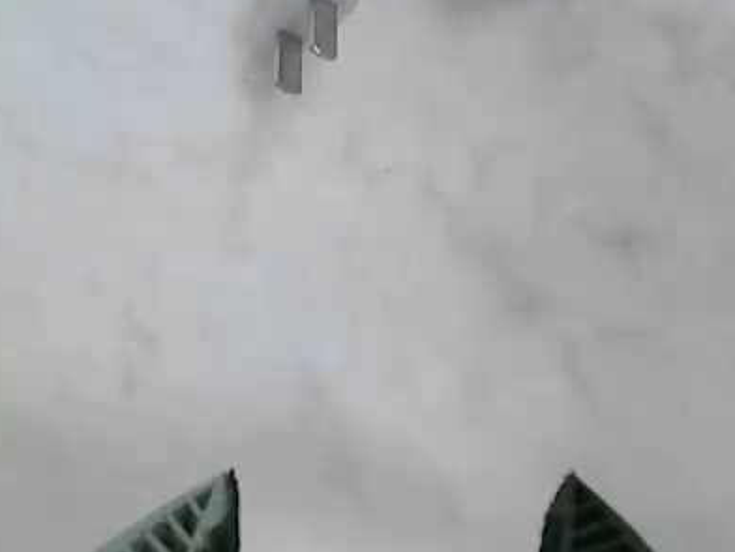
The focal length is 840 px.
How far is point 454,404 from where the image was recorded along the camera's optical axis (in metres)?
0.18

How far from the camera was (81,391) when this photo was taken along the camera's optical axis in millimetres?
179

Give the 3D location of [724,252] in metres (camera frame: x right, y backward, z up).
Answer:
(0.072, -0.182, 0.004)

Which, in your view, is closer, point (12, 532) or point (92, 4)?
point (12, 532)

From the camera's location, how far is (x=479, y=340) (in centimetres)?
17.9

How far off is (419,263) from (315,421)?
40 millimetres

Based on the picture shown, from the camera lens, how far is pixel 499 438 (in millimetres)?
175

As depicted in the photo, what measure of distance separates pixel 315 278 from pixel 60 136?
68mm

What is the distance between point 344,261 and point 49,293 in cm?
6.6

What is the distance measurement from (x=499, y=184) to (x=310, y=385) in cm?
5.9

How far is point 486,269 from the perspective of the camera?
7.19 inches

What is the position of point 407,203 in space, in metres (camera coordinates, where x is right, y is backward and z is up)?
(0.009, -0.186, 0.015)

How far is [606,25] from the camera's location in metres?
0.19

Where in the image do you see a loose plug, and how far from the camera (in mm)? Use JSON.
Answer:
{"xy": [306, 32], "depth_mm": 185}

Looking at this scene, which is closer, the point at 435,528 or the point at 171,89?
the point at 435,528

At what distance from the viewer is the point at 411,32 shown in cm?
19.5

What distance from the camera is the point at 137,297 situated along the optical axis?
0.18 metres

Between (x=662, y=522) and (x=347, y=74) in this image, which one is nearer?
(x=662, y=522)
